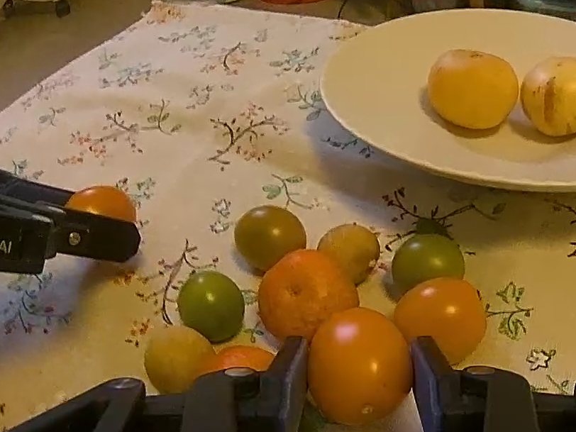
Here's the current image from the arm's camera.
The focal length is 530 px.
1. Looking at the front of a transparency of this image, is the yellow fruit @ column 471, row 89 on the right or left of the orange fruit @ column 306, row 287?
right
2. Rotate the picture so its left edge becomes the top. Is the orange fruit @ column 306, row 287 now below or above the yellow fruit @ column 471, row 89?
above
